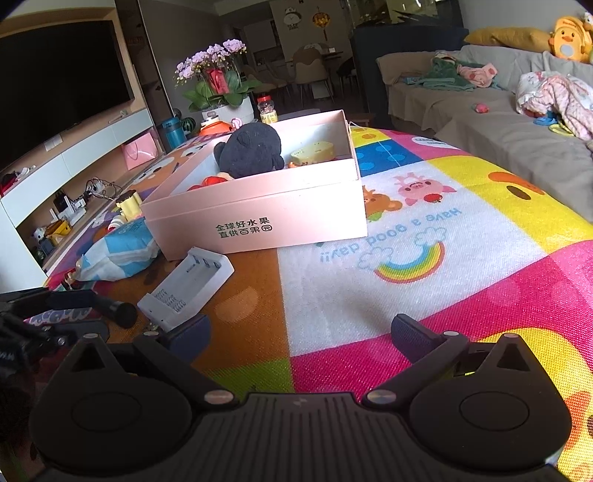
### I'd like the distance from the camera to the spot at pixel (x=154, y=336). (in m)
Approx. 0.087m

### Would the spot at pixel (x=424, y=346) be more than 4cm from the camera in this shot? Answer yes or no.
Yes

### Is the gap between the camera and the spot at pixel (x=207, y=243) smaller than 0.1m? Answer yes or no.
No

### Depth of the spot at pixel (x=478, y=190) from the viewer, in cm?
Approx. 22.5cm

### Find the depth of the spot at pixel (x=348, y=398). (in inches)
Approx. 2.2in

